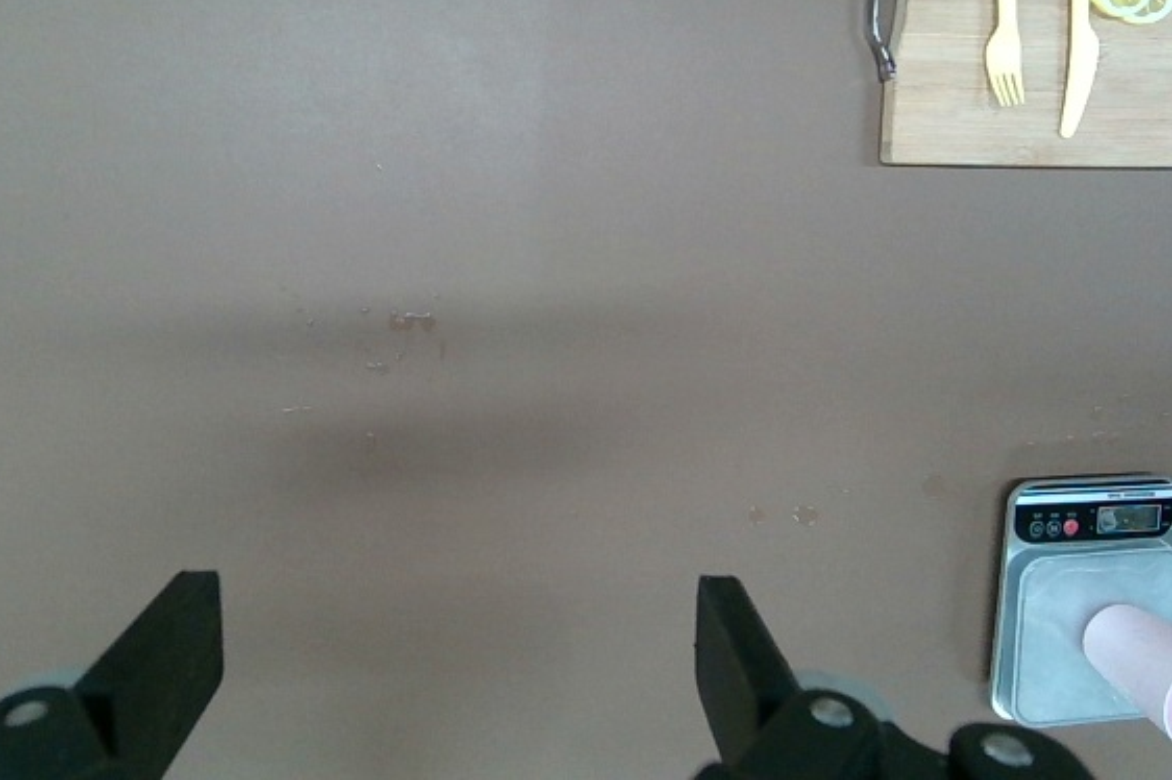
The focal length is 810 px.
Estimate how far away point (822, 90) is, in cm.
58.0
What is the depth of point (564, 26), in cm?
55.3
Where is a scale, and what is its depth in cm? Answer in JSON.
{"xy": [1087, 541], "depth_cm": 63.3}
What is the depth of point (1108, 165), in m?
0.604
